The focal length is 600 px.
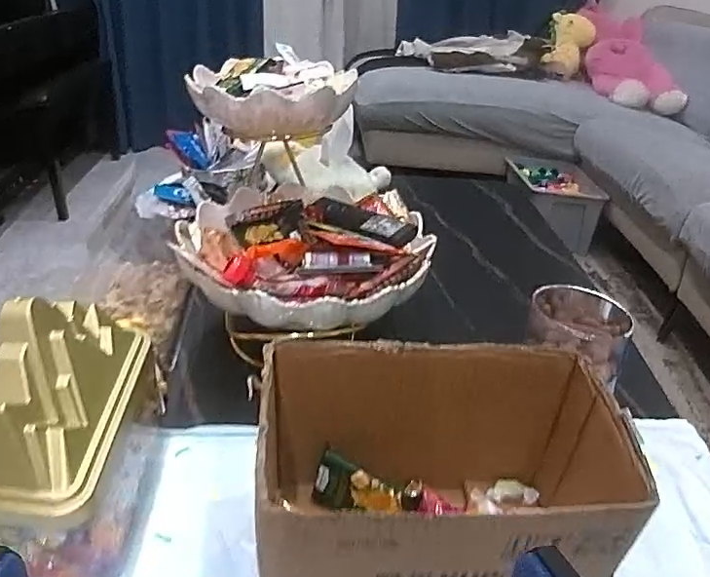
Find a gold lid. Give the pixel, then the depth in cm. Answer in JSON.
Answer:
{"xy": [53, 402], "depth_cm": 35.7}

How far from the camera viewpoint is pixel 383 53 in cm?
235.9

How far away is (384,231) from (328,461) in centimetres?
28.8

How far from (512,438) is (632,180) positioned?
52.52 inches

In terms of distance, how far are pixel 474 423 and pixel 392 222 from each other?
278 millimetres

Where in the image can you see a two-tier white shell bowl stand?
[311, 294]

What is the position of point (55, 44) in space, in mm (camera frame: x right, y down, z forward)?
(-1084, -973, 1942)

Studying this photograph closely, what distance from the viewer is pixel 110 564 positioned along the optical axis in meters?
0.378

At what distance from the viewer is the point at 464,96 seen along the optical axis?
190.6cm

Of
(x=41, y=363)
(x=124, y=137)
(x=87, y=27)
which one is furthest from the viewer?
(x=124, y=137)

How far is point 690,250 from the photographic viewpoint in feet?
4.146

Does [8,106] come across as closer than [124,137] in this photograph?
Yes

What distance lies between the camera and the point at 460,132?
192.7 centimetres

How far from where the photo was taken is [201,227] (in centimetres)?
62.8

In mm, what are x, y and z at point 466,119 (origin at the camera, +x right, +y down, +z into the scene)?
(373, -561, 1908)

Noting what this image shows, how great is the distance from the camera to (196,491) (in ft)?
1.526

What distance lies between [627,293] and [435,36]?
1.504 metres

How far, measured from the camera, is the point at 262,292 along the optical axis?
586 mm

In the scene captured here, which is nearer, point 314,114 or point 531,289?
point 314,114
